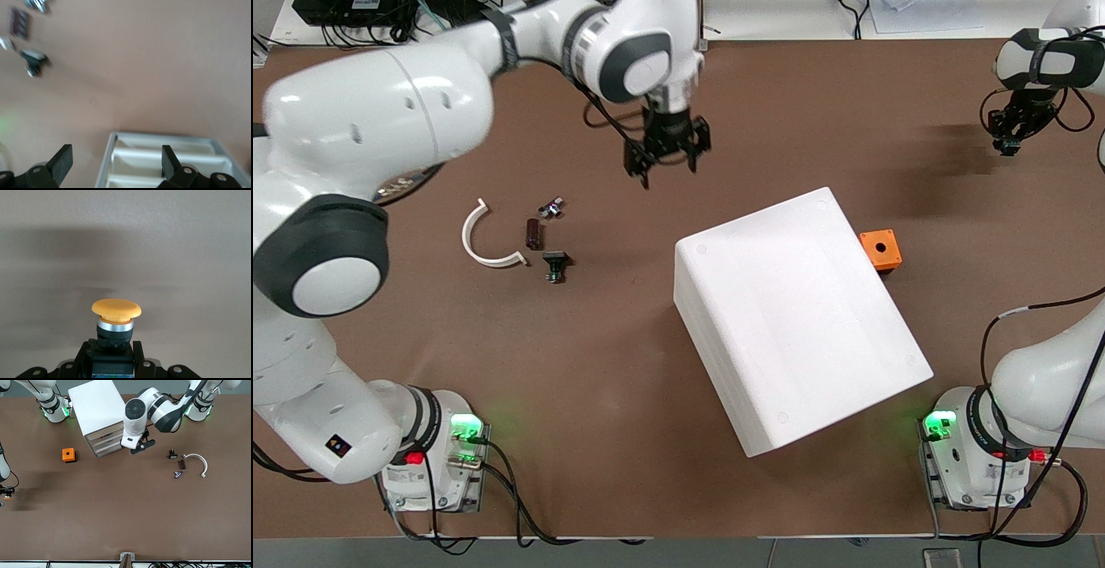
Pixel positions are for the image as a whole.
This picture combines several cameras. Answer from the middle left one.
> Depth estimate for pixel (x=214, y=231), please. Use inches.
Roughly 7.5 inches.
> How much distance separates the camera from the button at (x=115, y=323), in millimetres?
Its depth is about 133 millimetres.
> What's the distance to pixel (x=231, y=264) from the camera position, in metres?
0.202 metres.
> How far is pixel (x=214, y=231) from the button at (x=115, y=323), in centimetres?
~14.7 centimetres
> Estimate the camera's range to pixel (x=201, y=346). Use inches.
I'd say 9.0 inches.
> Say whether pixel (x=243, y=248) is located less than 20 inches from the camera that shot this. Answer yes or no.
yes
